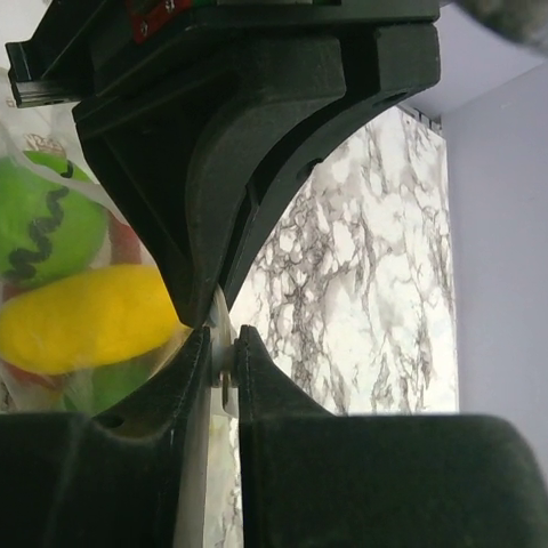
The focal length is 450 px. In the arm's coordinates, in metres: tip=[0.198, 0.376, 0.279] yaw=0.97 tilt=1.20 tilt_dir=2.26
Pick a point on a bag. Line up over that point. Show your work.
Bag: pixel (79, 324)
Going straight down, the gripper lands at: (114, 354)
Error right in the image ≈ -0.016 m
Error up in the image ≈ 0.016 m
Image right, in the arm's axes = (cos(yaw), sin(yaw)) = (cos(0.97), sin(0.97)) = (0.565, 0.825)
Image up, in the arm's axes = (-sin(yaw), cos(yaw)) = (-0.825, 0.565)
Move = error right × image right + error up × image up = -0.016 × (0.565, 0.825) + 0.016 × (-0.825, 0.565) = (-0.022, -0.004) m
Target = tip + move = (0.198, 0.376) + (-0.022, -0.004) = (0.176, 0.372) m
Distance to move = √((-0.022)² + (-0.004)²) = 0.022 m
Lined up already (within 0.02 m)? 0.022 ≥ 0.02, so no
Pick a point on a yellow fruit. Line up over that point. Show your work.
Yellow fruit: pixel (102, 316)
Going straight down, the gripper lands at: (114, 354)
Error right in the image ≈ -0.006 m
Error up in the image ≈ 0.020 m
Image right, in the arm's axes = (cos(yaw), sin(yaw)) = (cos(0.97), sin(0.97)) = (0.565, 0.825)
Image up, in the arm's axes = (-sin(yaw), cos(yaw)) = (-0.825, 0.565)
Move = error right × image right + error up × image up = -0.006 × (0.565, 0.825) + 0.020 × (-0.825, 0.565) = (-0.020, 0.006) m
Target = tip + move = (0.198, 0.376) + (-0.020, 0.006) = (0.178, 0.382) m
Distance to move = √((-0.020)² + 0.006²) = 0.021 m
Lined up already (within 0.02 m)? 0.021 ≥ 0.02, so no
